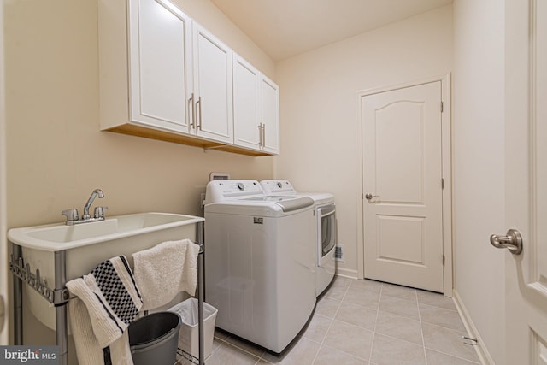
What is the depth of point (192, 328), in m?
1.34
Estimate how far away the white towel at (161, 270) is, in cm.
97.4
